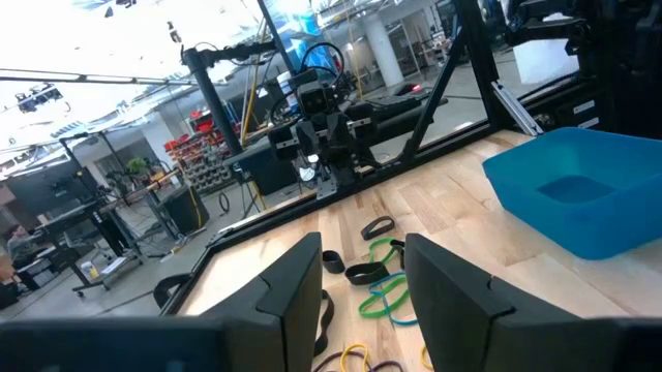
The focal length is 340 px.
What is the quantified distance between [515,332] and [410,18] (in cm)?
434.2

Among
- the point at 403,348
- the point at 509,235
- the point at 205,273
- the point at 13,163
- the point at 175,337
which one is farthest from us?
the point at 13,163

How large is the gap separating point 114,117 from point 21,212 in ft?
4.821

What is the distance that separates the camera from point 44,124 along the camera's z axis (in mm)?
3874

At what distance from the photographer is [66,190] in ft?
11.598

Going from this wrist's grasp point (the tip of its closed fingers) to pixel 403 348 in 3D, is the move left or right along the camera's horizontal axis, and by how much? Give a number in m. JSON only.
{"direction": "right", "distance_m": 0.053}

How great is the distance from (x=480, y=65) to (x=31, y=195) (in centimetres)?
432.9

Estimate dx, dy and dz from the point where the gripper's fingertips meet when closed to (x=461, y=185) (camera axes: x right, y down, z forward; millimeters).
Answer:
(197, -25, 431)

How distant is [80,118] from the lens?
4018 mm

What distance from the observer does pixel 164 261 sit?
3.062 meters

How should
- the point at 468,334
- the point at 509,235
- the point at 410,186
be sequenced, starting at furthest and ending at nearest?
1. the point at 410,186
2. the point at 509,235
3. the point at 468,334

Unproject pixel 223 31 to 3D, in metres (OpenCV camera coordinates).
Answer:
(-1.266, -1.816, 3.830)

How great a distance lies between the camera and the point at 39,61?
11.694 ft

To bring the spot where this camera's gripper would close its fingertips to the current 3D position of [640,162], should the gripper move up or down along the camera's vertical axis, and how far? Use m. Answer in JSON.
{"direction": "up", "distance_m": 0.047}

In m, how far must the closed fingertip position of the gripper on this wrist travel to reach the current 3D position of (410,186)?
0.518

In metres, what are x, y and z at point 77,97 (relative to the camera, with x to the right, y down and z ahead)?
(-3.084, -1.099, 3.975)

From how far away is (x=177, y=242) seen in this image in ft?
11.215

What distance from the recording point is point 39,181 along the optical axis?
3.427 metres

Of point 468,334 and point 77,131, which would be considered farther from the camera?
point 77,131

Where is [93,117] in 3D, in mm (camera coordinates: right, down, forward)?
(-2958, -885, 4078)

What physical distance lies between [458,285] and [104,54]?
4.881 metres

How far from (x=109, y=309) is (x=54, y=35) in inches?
118.47

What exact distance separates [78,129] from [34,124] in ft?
1.335

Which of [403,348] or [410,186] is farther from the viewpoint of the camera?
[410,186]

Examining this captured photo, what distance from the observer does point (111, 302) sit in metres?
2.766

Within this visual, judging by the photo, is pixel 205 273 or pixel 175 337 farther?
pixel 205 273

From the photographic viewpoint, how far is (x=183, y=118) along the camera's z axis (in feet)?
14.455
